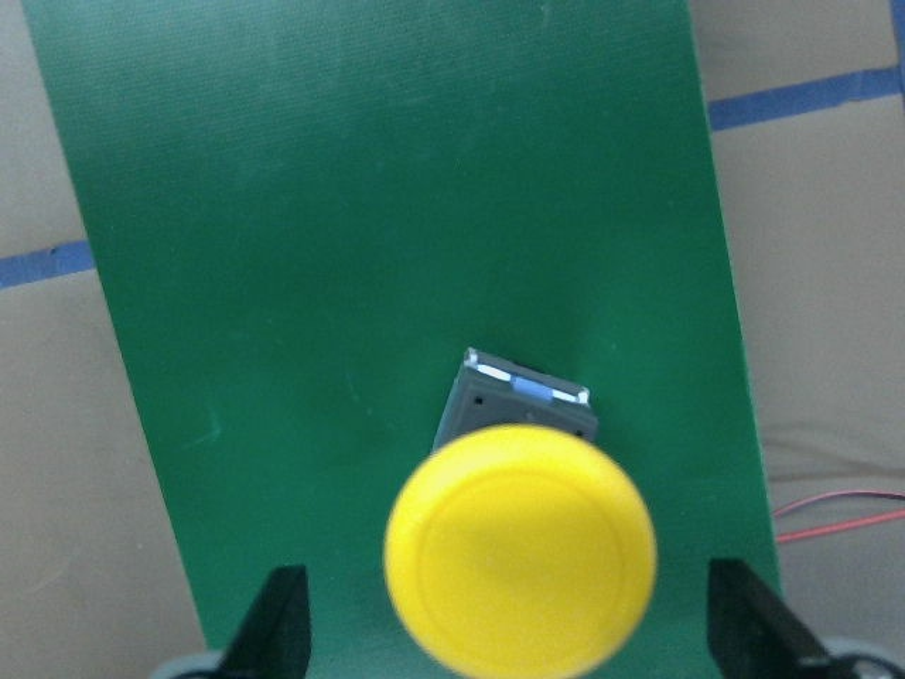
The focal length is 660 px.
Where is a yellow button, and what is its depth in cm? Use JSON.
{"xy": [519, 550], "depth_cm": 12.9}
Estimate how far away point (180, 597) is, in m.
0.248
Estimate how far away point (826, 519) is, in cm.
24.3
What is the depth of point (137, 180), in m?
0.155
